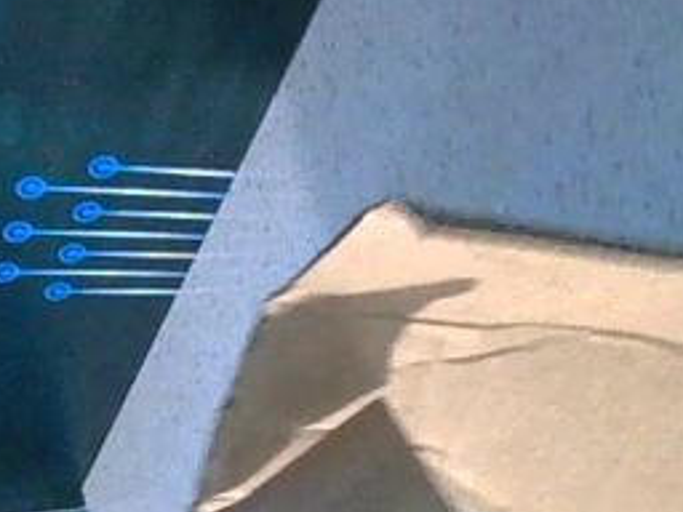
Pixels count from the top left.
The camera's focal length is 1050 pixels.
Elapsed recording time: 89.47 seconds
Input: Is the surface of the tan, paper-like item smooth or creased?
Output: The surface of the tan item is creased.
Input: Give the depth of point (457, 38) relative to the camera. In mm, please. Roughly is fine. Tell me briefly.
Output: Looking through the camera, point (457, 38) is about 478 mm away.
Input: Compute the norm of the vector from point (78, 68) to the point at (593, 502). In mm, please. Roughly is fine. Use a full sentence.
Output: As the crow flies, point (78, 68) to the point at (593, 502) is 377 mm.
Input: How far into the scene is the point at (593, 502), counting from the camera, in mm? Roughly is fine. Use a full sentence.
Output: Judging by eye, the point at (593, 502) is 253 mm from the camera.
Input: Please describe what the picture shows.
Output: The picture shows a wrinkled tan sheet resembling cardboard or paper on a pale speckled surface, beside a dark area bearing bright blue lines that end in rings.
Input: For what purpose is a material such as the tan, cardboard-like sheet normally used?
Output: Such material is normally used for packaging or wrapping goods.
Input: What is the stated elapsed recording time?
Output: 89.47 seconds
